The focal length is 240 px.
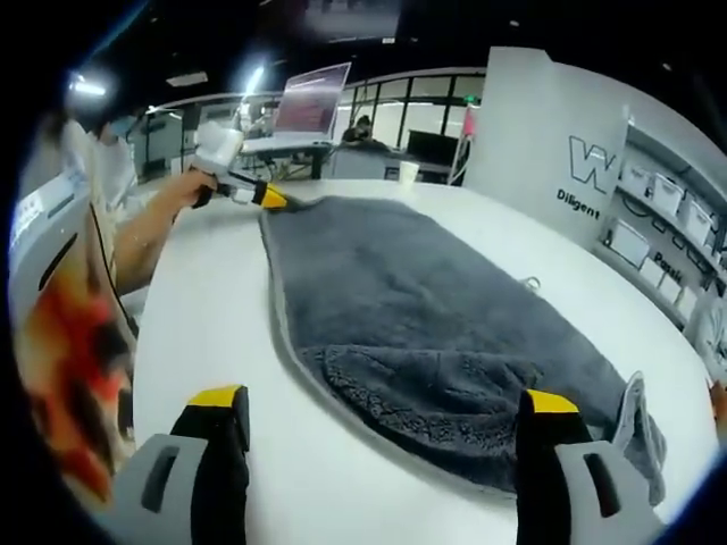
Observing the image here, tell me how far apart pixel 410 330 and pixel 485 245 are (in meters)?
0.313

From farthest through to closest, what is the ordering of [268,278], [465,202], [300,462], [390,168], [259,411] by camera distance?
[390,168]
[465,202]
[268,278]
[259,411]
[300,462]

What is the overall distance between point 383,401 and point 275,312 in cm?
13.1

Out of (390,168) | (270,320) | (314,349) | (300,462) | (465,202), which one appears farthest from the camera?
(390,168)

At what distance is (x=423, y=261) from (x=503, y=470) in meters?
0.264

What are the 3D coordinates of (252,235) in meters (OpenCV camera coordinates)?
(-0.187, -0.072, 0.328)

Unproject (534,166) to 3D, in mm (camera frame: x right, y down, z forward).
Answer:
(1707, -1255, 1950)

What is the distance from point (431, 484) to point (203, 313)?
231 millimetres

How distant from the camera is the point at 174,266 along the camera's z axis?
23.4 cm

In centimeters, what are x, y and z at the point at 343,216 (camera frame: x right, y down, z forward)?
(-5.9, -12.2, 42.5)

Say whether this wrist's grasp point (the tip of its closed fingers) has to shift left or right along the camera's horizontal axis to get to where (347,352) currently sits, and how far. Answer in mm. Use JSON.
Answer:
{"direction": "left", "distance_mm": 30}

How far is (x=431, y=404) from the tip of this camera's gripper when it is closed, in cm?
3.3

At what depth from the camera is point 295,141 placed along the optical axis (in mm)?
522

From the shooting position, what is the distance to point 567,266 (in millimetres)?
457

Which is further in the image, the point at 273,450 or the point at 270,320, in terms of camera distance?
the point at 270,320

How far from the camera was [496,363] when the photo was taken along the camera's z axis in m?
0.167

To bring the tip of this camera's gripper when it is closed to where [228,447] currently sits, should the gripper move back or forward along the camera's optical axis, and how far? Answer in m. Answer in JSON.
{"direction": "back", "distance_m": 0.069}

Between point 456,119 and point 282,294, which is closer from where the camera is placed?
point 282,294

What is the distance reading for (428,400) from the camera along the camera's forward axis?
5.38 inches

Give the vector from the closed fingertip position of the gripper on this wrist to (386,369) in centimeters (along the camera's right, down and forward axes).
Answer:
(-0.4, 0.0, 2.0)

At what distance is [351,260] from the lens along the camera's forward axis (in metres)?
0.295

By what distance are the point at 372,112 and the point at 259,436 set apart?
18.040 feet

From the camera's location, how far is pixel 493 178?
2.351m

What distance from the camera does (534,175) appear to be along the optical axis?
199.2 cm

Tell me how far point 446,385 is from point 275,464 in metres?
0.119

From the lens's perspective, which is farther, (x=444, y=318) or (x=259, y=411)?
(x=444, y=318)

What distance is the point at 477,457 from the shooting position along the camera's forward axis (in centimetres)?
10.7
